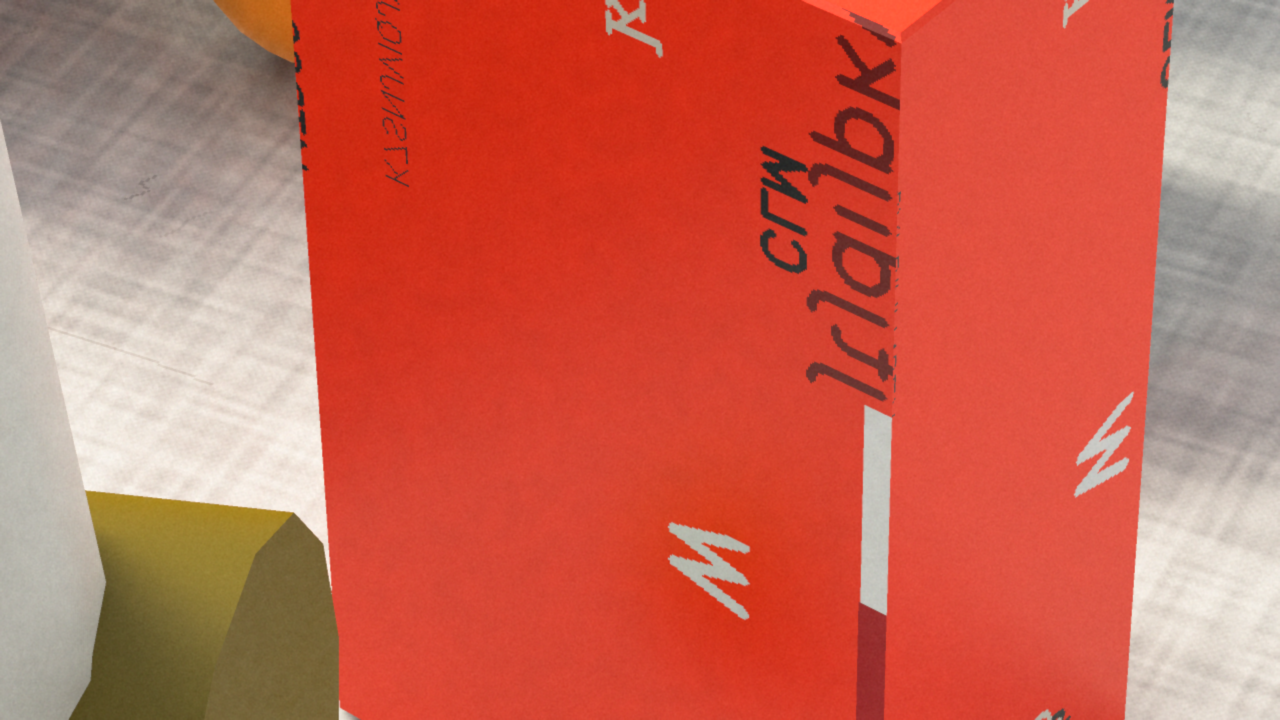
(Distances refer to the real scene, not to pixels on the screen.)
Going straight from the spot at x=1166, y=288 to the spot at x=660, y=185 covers 0.21 m.
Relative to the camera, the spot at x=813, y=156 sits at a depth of 0.62 m.
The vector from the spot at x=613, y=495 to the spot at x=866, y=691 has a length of 0.05 m.
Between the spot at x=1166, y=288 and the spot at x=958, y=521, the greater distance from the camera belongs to the spot at x=1166, y=288.
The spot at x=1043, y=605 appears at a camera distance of 0.69 m.
